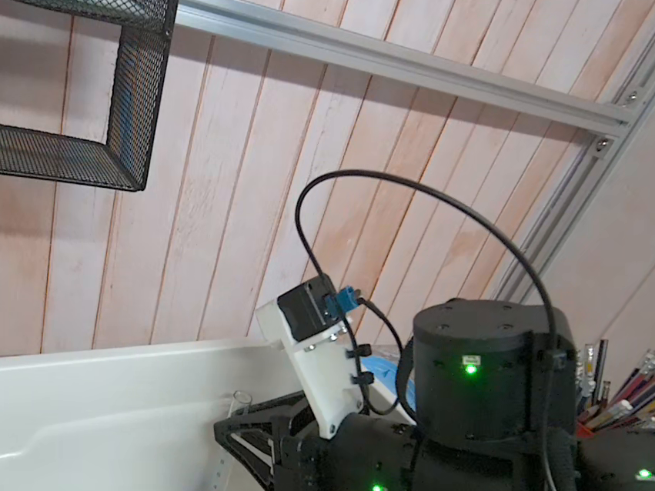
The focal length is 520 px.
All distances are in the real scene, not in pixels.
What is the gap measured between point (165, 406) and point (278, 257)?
354 millimetres

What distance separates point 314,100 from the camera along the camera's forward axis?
2.138 ft

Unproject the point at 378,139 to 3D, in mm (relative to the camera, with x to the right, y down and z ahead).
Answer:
(52, -118, 730)

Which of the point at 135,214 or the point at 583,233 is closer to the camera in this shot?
the point at 135,214

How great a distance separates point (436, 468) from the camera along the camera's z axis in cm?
30.6

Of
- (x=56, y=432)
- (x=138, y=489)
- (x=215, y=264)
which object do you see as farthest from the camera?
(x=215, y=264)

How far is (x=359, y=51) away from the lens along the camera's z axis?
0.60 m

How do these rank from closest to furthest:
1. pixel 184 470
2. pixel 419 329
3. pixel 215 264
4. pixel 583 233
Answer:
pixel 419 329 < pixel 184 470 < pixel 215 264 < pixel 583 233

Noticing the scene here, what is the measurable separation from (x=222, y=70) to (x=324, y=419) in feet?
1.25

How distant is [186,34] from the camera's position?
1.746 feet

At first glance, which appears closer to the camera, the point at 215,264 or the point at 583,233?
the point at 215,264

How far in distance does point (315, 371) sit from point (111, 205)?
330mm

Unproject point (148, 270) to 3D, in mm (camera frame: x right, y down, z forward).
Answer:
(-213, 25, 599)

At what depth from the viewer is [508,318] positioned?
0.971 ft

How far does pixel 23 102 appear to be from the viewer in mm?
454

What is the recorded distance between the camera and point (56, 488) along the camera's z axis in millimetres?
333

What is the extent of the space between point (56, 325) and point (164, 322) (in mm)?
141

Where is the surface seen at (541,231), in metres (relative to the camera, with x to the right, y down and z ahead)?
(0.318, -0.009, 0.983)

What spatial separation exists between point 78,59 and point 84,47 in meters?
0.01

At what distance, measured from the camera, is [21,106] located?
0.45 meters

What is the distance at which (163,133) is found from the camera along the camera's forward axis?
552 mm

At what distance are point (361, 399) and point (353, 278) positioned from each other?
1.517ft

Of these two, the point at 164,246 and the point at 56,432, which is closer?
the point at 56,432
